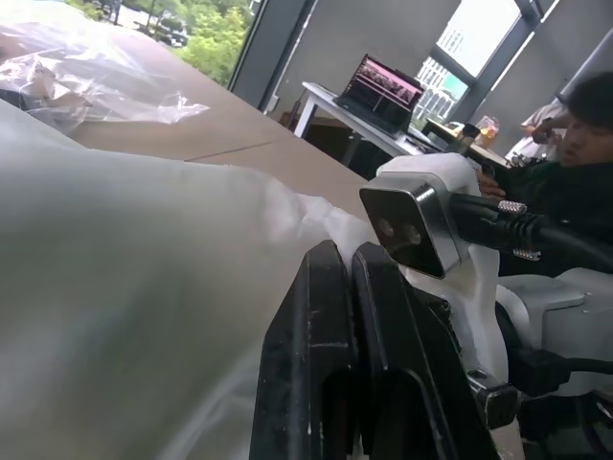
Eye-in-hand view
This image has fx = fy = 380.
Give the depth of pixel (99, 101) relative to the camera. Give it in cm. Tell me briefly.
Seen from the camera, pixel (99, 101) lies at a depth of 34.6 centimeters.

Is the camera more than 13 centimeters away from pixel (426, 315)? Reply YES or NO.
NO

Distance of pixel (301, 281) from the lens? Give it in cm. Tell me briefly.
From the viewpoint of this photo, pixel (301, 281) is 7.3 centimeters away.

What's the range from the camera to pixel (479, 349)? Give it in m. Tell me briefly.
Pixel (479, 349) lies at roughly 0.147 meters from the camera.

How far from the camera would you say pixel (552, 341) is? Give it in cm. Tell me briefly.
Pixel (552, 341) has a depth from the camera of 17.7 centimeters.

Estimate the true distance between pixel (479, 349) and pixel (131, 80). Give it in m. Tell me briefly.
distance from pixel (479, 349) to pixel (131, 80) is roughly 0.410 meters

